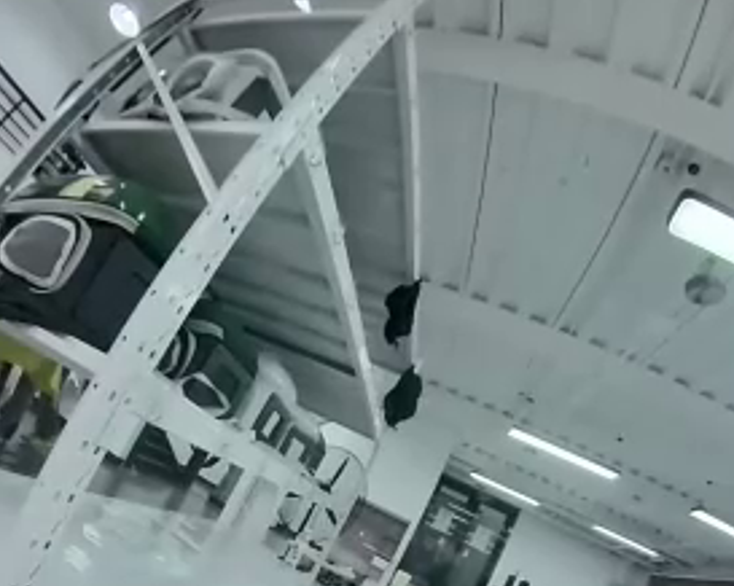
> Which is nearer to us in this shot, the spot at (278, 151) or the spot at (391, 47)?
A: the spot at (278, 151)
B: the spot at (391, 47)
A
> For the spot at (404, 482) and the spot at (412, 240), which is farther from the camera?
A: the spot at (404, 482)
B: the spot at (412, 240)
A
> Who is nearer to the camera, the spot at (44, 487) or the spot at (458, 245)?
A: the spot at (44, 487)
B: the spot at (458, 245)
A
